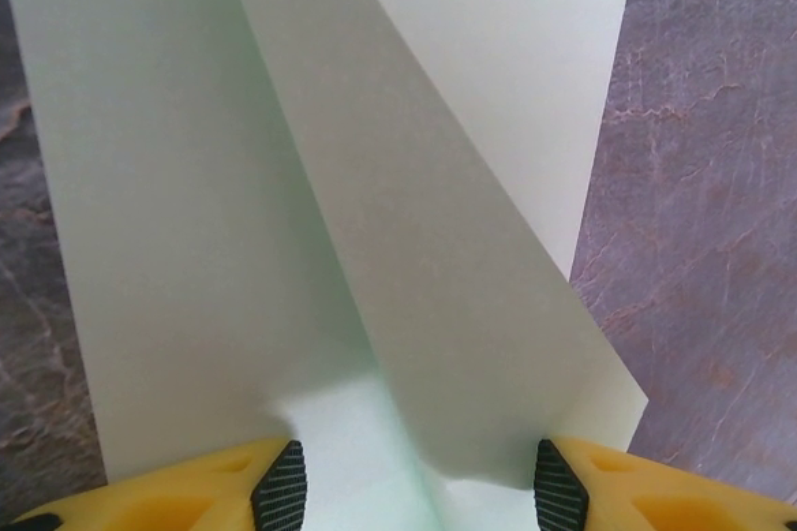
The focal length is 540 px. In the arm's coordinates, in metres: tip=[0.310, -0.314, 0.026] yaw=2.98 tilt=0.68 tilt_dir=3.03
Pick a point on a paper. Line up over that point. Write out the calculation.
Paper: pixel (223, 336)
Going straight down, the gripper lands at: (418, 460)
Offset right in the picture ~ -0.025 m
Offset up in the picture ~ 0.029 m
Picture right, in the arm's axes = (cos(yaw), sin(yaw)) = (cos(2.98), sin(2.98)) = (-0.987, 0.161)
Picture up, in the arm's axes = (-sin(yaw), cos(yaw)) = (-0.161, -0.987)
Move = offset right * picture right + offset up * picture up = -0.025 * (-0.987, 0.161) + 0.029 * (-0.161, -0.987) = (0.020, -0.033) m
Goal = tip + move = (0.310, -0.314) + (0.020, -0.033) = (0.330, -0.347) m
Length of the move = sqrt(0.020**2 + (-0.033)**2) = 0.039 m
Lined up to begin with (within 0.02 m)? 0.039 >= 0.02, so no
